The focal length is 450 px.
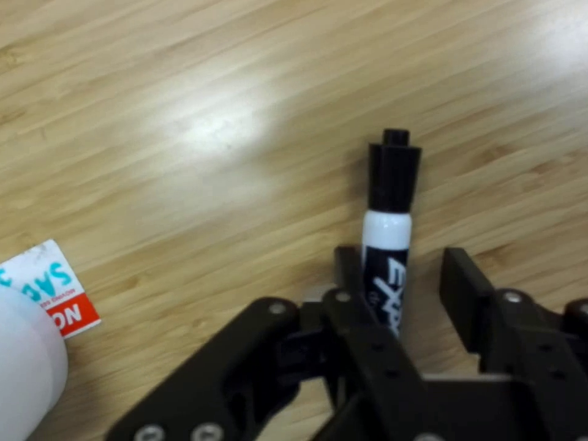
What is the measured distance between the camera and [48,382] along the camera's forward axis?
16.8 centimetres

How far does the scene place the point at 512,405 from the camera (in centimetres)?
8.6

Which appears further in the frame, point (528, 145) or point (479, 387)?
point (528, 145)

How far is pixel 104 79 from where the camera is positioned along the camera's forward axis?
0.161m

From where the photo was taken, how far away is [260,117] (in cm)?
16.0

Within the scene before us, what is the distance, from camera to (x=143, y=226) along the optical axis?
0.170 meters

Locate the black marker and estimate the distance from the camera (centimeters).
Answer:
(391,229), 14.5 centimeters

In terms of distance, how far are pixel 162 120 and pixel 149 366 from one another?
9.6 cm

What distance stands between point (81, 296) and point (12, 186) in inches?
1.85

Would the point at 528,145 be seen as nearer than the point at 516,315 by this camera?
No

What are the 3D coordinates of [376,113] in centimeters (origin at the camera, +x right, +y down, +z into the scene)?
(2.9, -3.8, 15.8)

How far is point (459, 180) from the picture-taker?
161 millimetres

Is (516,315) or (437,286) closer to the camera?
(516,315)

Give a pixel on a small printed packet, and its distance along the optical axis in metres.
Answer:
(60,294), 0.177 metres

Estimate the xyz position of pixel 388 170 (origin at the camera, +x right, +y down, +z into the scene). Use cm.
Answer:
(3.0, -1.6, 14.2)

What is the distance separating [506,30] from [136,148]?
13.5cm

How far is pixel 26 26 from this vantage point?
15.9cm

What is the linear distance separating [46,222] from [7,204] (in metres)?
0.015

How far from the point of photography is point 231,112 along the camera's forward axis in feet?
0.526
